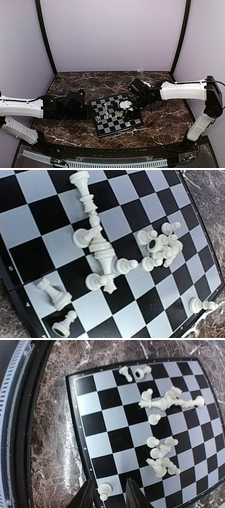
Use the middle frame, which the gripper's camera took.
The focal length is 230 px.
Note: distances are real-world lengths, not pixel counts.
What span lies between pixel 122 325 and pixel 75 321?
52 millimetres

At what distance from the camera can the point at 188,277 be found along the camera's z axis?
291mm

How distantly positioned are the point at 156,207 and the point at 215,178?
219mm

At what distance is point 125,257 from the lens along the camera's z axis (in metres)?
0.24

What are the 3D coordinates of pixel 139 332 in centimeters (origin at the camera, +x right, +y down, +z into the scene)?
(3.0, 8.3, 23.7)

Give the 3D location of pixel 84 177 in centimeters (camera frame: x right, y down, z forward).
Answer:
(-2.6, -7.2, 21.1)

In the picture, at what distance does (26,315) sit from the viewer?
0.591 feet

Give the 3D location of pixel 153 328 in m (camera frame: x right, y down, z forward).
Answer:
(0.047, 0.081, 0.248)

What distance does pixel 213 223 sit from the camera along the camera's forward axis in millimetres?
377

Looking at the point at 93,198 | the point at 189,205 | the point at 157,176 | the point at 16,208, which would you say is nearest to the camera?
the point at 16,208

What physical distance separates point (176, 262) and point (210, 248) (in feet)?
0.27

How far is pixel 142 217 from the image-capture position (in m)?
0.26

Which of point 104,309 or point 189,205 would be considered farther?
point 189,205

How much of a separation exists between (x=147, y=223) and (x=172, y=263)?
57 millimetres

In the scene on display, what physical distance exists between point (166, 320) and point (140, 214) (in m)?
0.12

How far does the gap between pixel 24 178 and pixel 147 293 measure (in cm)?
17.1

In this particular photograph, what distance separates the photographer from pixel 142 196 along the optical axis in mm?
269

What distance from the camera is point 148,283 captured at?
9.94 inches

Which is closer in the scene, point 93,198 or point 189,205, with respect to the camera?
point 93,198

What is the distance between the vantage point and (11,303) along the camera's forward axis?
0.620 ft

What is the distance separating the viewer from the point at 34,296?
0.19 metres

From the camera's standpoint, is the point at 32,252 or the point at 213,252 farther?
the point at 213,252

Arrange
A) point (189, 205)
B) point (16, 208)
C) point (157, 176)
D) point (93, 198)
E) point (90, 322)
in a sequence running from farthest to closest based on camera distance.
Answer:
point (189, 205)
point (157, 176)
point (93, 198)
point (90, 322)
point (16, 208)
